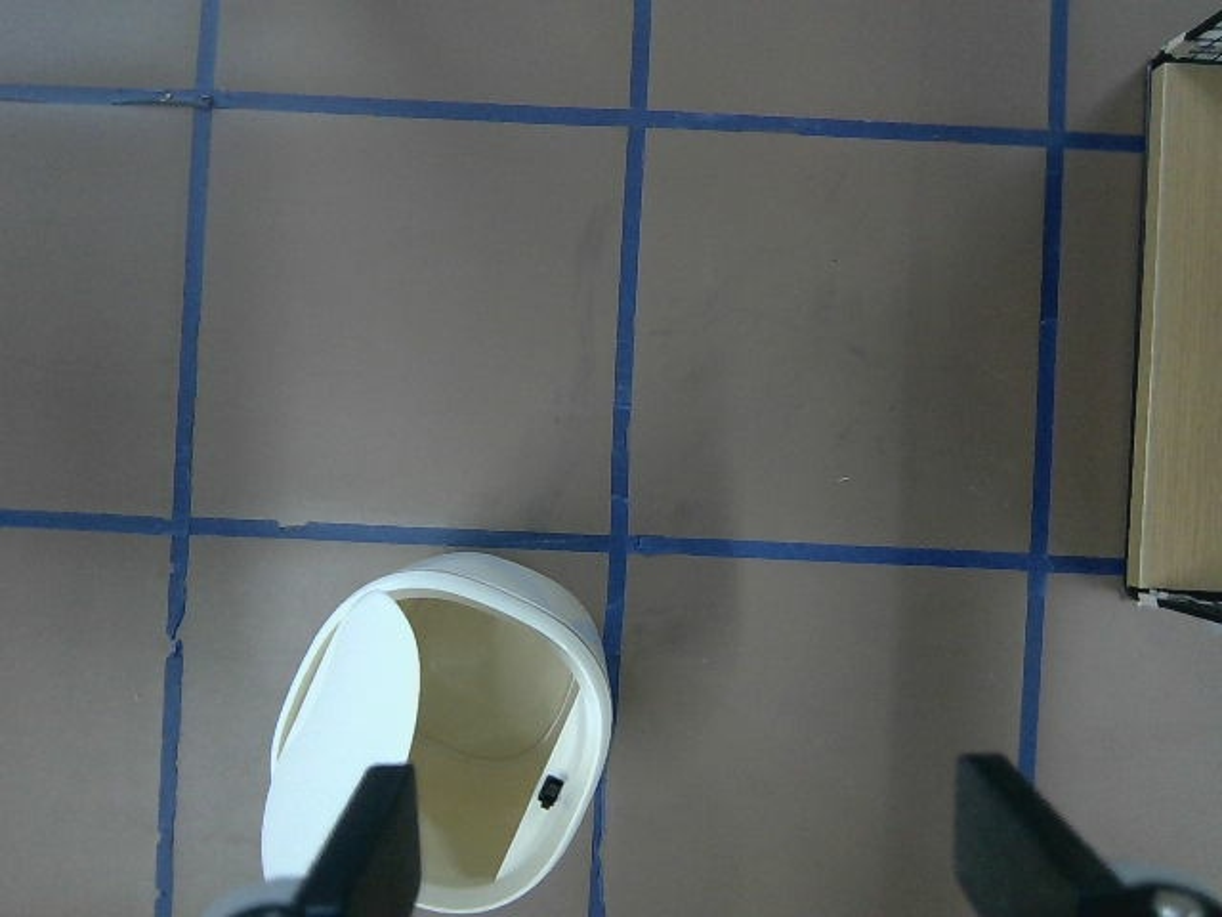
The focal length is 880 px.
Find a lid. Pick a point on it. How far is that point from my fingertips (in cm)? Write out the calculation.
Where the fingertips would meet: pixel (682, 784), depth ≈ 16.0 cm
Lid: pixel (354, 725), depth ≈ 35.5 cm
Ahead = object depth - fingertip depth = 35.5 - 16.0 = 19.5 cm
Right of the fingertips ≈ -11.9 cm
Down from the fingertips ≈ 5.0 cm
Straight-line distance = √(ahead² + right² + down²) = √(19.5² + (-11.9)² + 5.0²) = 23.4 cm
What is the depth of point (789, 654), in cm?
49.7
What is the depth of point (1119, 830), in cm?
50.0
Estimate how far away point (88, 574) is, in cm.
49.1
